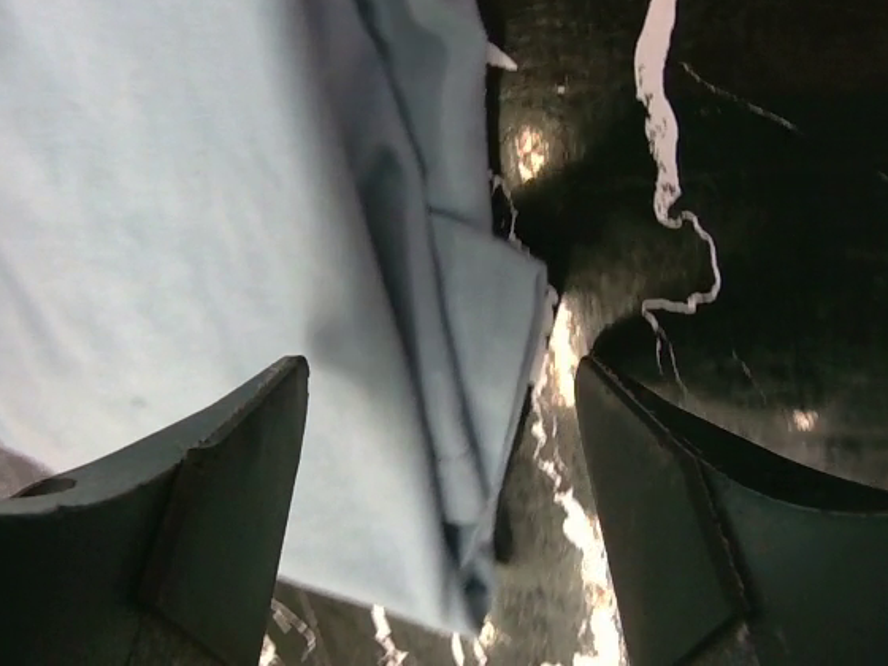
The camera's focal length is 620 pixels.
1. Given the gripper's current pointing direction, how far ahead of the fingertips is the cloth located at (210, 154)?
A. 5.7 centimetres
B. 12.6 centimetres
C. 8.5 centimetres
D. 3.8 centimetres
D
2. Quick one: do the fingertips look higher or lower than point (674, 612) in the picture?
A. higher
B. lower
A
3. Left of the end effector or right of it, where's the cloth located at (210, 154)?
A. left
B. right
A
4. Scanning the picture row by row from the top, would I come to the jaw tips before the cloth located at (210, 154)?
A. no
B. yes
A
